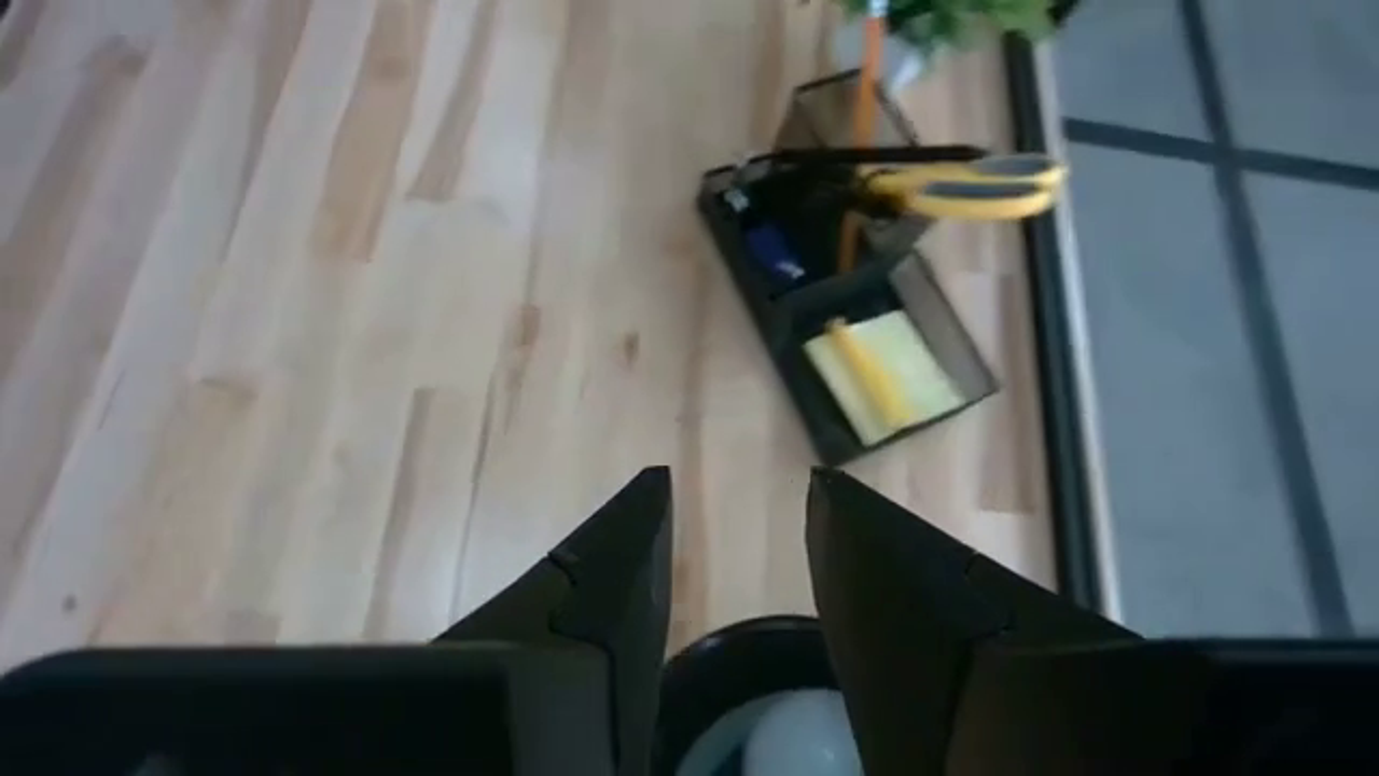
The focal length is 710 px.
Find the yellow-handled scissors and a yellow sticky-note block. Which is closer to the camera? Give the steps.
Yellow-handled scissors: pixel (998, 186), depth ≈ 34.5 cm
Yellow sticky-note block: pixel (888, 335), depth ≈ 45.5 cm
Compare the depths: 34.5 < 45.5
Answer: yellow-handled scissors
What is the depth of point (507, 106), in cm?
50.0
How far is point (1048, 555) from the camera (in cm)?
44.1
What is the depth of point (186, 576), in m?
0.373
